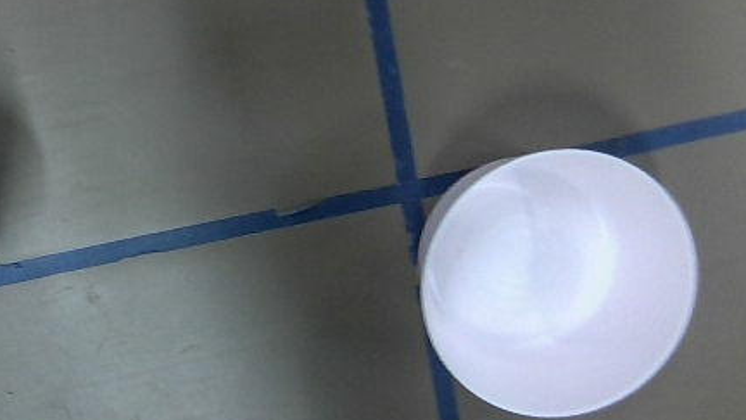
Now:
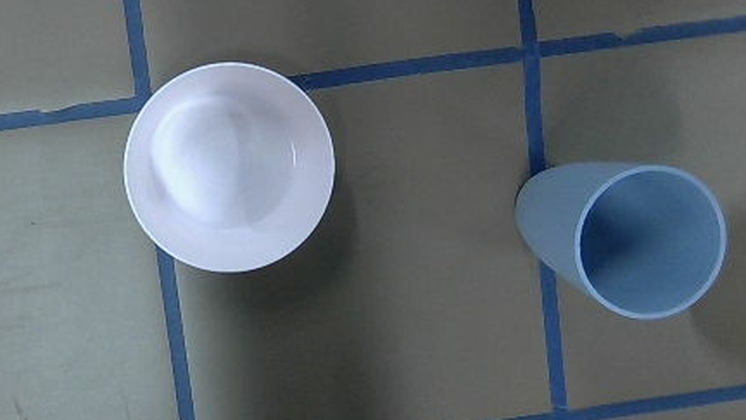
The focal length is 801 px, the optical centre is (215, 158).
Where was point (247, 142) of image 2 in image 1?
[548, 230]
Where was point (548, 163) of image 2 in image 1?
out of view
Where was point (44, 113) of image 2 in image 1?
[281, 214]
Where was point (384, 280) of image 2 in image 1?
[716, 384]
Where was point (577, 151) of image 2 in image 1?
out of view
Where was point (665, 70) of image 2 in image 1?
out of view
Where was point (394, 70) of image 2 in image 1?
[734, 121]
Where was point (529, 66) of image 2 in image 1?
out of view
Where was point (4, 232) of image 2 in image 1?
[238, 364]
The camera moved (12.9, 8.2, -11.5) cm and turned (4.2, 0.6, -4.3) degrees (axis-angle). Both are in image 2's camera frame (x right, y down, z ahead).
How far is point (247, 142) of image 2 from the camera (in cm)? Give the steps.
Match in image 1: (548, 230)
Lens distortion: small
Corrected for the turn = (548, 230) rotated by (-4.2, -0.6, 4.3) degrees = (533, 314)
Shift in x = 533 − 247 = 286 px
Pixels from centre = 533 − 215 = 318 px
Depth = (focal length × move right − pixels from centre × move ahead) ÷ shift = (801 × 12.9 − 318 × (-11.5)) ÷ 286 = (10332.9 − (-3657)) ÷ 286 = 13989.9 ÷ 286 = 48.9 cm
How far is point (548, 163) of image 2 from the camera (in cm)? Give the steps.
Match in image 1: out of view, so can't triangulate
Estimated depth ≈ 50.1 cm
